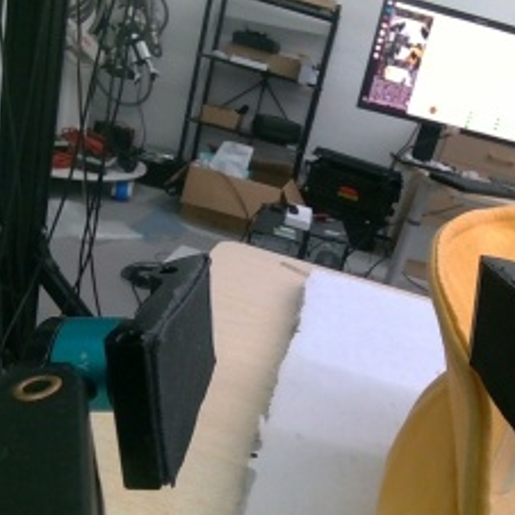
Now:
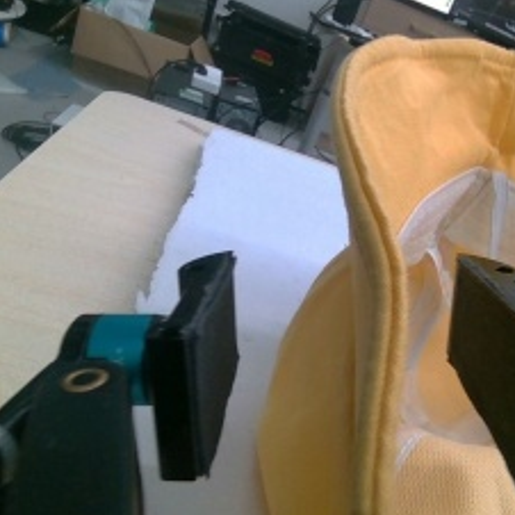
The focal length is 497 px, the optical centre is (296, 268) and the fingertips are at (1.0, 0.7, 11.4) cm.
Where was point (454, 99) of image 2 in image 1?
out of view
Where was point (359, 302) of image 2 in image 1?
[457, 415]
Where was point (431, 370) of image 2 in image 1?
out of view
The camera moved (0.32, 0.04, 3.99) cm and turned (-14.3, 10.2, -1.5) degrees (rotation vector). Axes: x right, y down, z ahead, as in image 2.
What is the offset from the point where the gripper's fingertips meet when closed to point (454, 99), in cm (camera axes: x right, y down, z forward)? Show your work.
Same point in image 1: out of view, so can't triangulate
Estimated depth: about 17.0 cm
Right of the camera = (x - centre x) * depth / focal length = (454 - 296) * 17.0 / 497 = 5.4 cm
Down from the camera = (y - centre y) * depth / focal length = (99 - 268) * 17.0 / 497 = -5.8 cm
Offset = (right, down, depth) - fingertips = (5.4, -5.8, 17.0) - (1.0, 0.7, 11.4) = (4.4, -6.5, 5.6) cm
Between the fingers? no
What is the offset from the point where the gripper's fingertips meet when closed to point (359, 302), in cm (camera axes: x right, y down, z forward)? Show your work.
Same point in image 1: (457, 415)
Lens distortion: small, but there's too little parallax to triangulate reliably
Estimated depth: about 8.3 cm
Right of the camera = (x - centre x) * depth / focal length = (359 - 296) * 8.3 / 497 = 1.1 cm
Down from the camera = (y - centre y) * depth / focal length = (302 - 268) * 8.3 / 497 = 0.6 cm
Offset = (right, down, depth) - fingertips = (1.1, 0.6, 8.3) - (1.0, 0.7, 11.4) = (0.1, -0.1, -3.1) cm
Between the fingers? maybe
